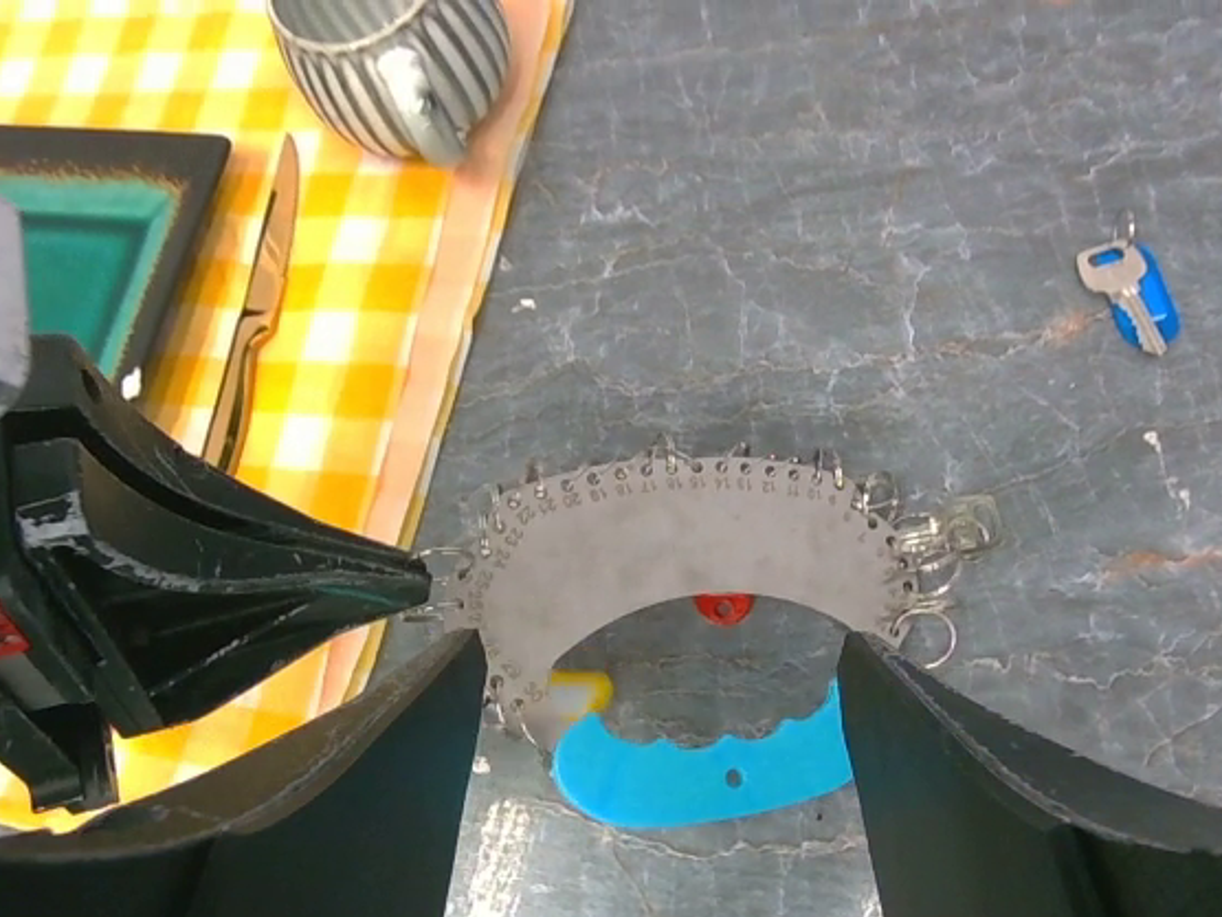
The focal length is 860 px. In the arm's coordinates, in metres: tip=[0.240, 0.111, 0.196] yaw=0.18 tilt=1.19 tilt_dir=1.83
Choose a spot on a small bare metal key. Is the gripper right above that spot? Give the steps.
Small bare metal key: at (1111, 269)
Going straight down, the gripper lands at: (755, 737)
Offset right in the image ~ 0.151 m
Offset up in the image ~ 0.181 m
Image right, in the arm's axes = (cos(yaw), sin(yaw)) = (cos(0.18), sin(0.18)) = (0.984, 0.179)
Image up, in the arm's axes = (-sin(yaw), cos(yaw)) = (-0.179, 0.984)
Move = offset right * image right + offset up * image up = 0.151 * (0.984, 0.179) + 0.181 * (-0.179, 0.984) = (0.116, 0.205) m
New position = tip + move = (0.240, 0.111) + (0.116, 0.205) = (0.356, 0.316) m
Length of the move = sqrt(0.116**2 + 0.205**2) = 0.236 m
Lined up (within 0.02 m)? 0.236 >= 0.02, so no
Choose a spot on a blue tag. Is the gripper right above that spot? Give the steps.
Blue tag: at (1154, 295)
Going straight down, the gripper lands at: (755, 737)
Offset right in the image ~ 0.166 m
Offset up in the image ~ 0.168 m
Image right, in the arm's axes = (cos(yaw), sin(yaw)) = (cos(0.18), sin(0.18)) = (0.984, 0.179)
Image up, in the arm's axes = (-sin(yaw), cos(yaw)) = (-0.179, 0.984)
Move = offset right * image right + offset up * image up = 0.166 * (0.984, 0.179) + 0.168 * (-0.179, 0.984) = (0.133, 0.195) m
New position = tip + move = (0.240, 0.111) + (0.133, 0.195) = (0.373, 0.306) m
Length of the move = sqrt(0.133**2 + 0.195**2) = 0.236 m
Lined up (within 0.02 m)? 0.236 >= 0.02, so no
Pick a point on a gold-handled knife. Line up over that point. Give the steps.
Gold-handled knife: at (258, 324)
Going straight down, the gripper lands at: (755, 737)
Offset right in the image ~ -0.228 m
Offset up in the image ~ 0.194 m
Image right, in the arm's axes = (cos(yaw), sin(yaw)) = (cos(0.18), sin(0.18)) = (0.984, 0.179)
Image up, in the arm's axes = (-sin(yaw), cos(yaw)) = (-0.179, 0.984)
Move = offset right * image right + offset up * image up = -0.228 * (0.984, 0.179) + 0.194 * (-0.179, 0.984) = (-0.259, 0.150) m
New position = tip + move = (0.240, 0.111) + (-0.259, 0.150) = (-0.019, 0.261) m
Length of the move = sqrt((-0.259)**2 + 0.150**2) = 0.299 m
Lined up before moving (within 0.02 m)? 0.299 >= 0.02, so no
